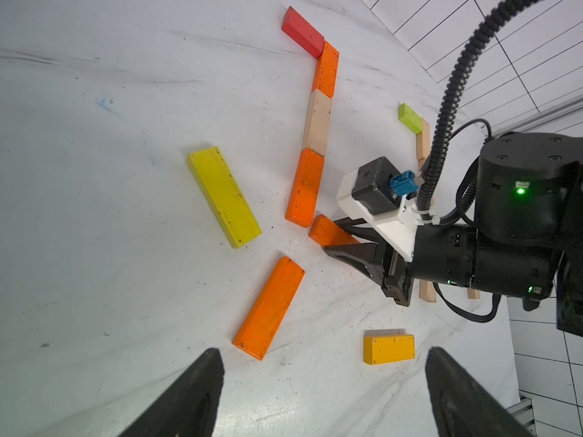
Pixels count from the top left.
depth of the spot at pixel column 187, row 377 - 8.1 centimeters
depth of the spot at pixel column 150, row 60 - 23.6 centimeters
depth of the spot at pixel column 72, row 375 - 17.5 centimeters
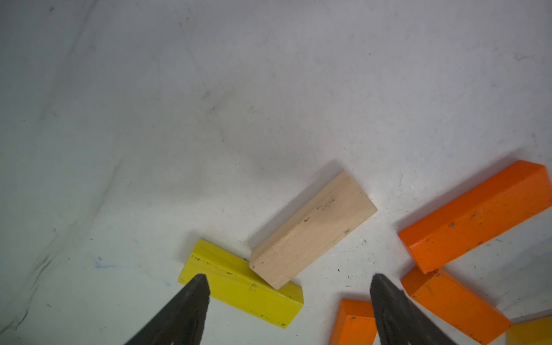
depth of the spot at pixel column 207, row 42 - 10.4 centimeters
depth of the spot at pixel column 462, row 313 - 14.7 centimeters
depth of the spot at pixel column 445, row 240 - 12.7 centimeters
